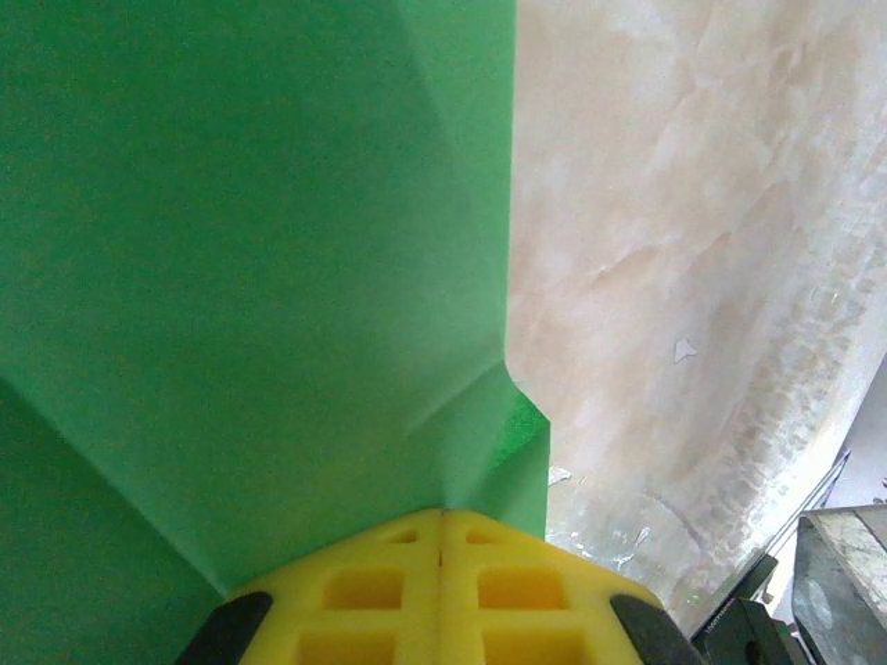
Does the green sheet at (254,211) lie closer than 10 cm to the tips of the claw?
Yes
